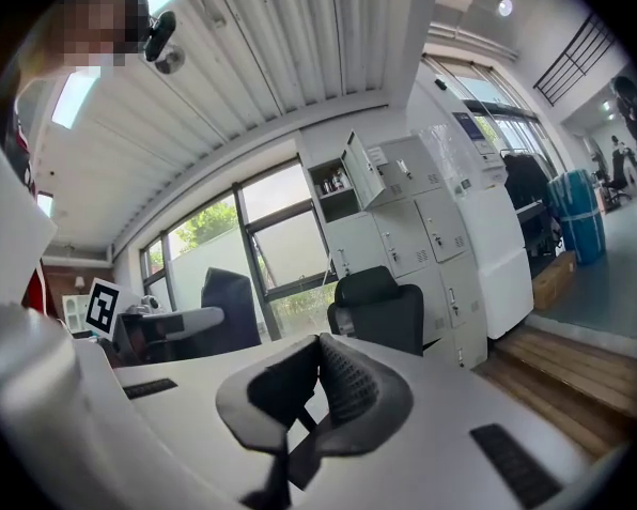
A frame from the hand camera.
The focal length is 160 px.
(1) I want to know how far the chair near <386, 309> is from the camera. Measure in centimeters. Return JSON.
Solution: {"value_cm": 78.0}
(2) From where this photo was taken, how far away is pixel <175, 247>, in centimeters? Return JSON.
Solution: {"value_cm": 213.6}
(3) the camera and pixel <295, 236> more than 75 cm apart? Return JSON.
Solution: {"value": true}
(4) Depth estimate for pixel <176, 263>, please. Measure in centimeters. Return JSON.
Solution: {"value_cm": 209.9}
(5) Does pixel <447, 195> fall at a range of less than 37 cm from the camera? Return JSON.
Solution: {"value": false}
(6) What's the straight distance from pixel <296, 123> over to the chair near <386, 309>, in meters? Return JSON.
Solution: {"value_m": 1.968}
